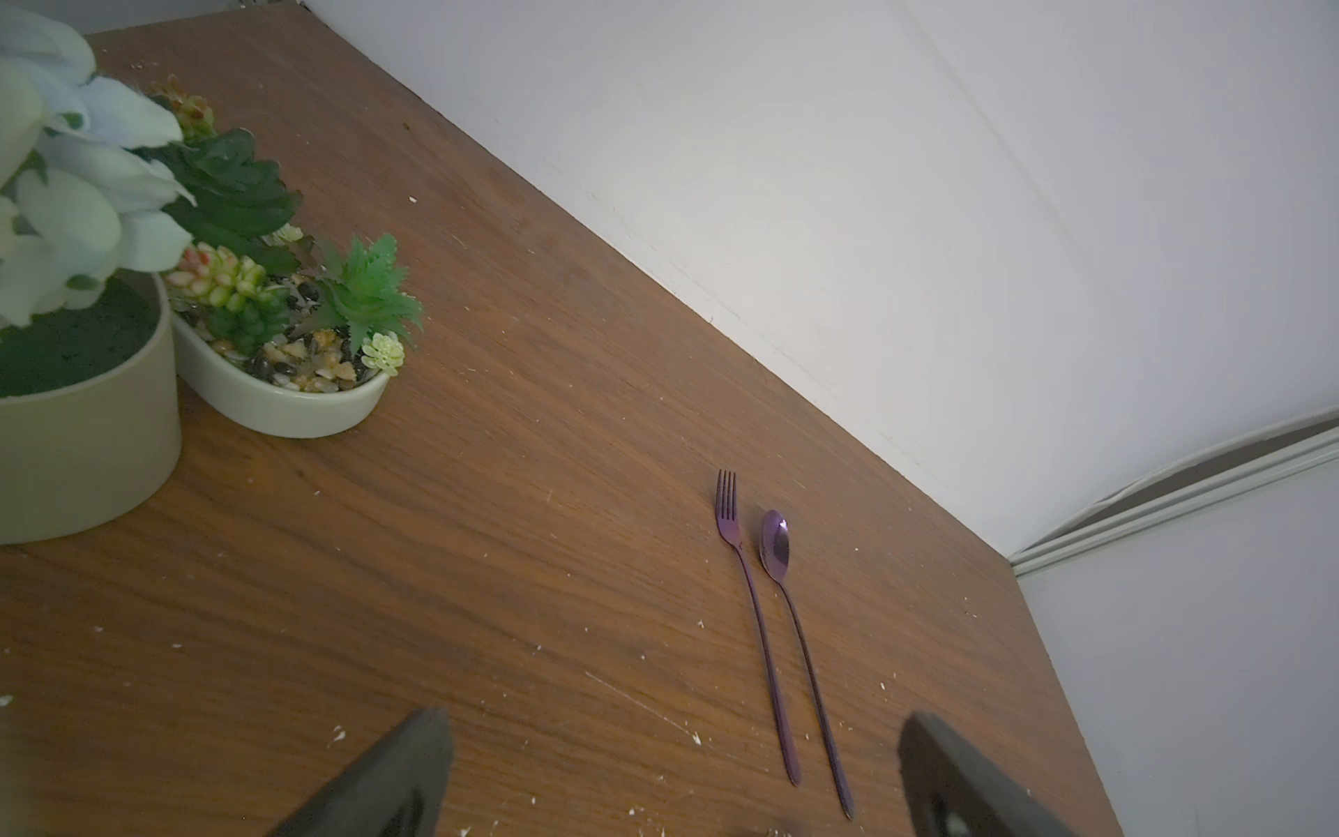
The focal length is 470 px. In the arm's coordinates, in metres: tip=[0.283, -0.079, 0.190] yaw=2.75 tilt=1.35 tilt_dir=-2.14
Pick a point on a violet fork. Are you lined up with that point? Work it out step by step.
Violet fork: at (729, 511)
Where the gripper would land, going straight down: below the image
Error right in the image ≈ 0.188 m
Error up in the image ≈ 0.242 m
Image right, in the arm's axes = (cos(yaw), sin(yaw)) = (cos(2.75), sin(2.75)) = (-0.924, 0.382)
Image up, in the arm's axes = (-sin(yaw), cos(yaw)) = (-0.382, -0.924)
Move = error right × image right + error up × image up = 0.188 × (-0.924, 0.382) + 0.242 × (-0.382, -0.924) = (-0.266, -0.152) m
New position = tip + move = (0.283, -0.079) + (-0.266, -0.152) = (0.017, -0.231) m
Distance to move = √((-0.266)² + (-0.152)²) = 0.306 m
Lined up (within 0.02 m)? 0.306 ≥ 0.02, so no
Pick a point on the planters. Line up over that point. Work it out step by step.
Planters: at (289, 404)
Where the gripper would land, going straight down: below the image
Error right in the image ≈ -0.120 m
Error up in the image ≈ 0.138 m
Image right, in the arm's axes = (cos(yaw), sin(yaw)) = (cos(2.75), sin(2.75)) = (-0.924, 0.382)
Image up, in the arm's axes = (-sin(yaw), cos(yaw)) = (-0.382, -0.924)
Move = error right × image right + error up × image up = -0.120 × (-0.924, 0.382) + 0.138 × (-0.382, -0.924) = (0.058, -0.173) m
New position = tip + move = (0.283, -0.079) + (0.058, -0.173) = (0.341, -0.252) m
Distance to move = √(0.058² + (-0.173)²) = 0.182 m
Lined up before the move (within 0.02 m)? 0.182 ≥ 0.02, so no
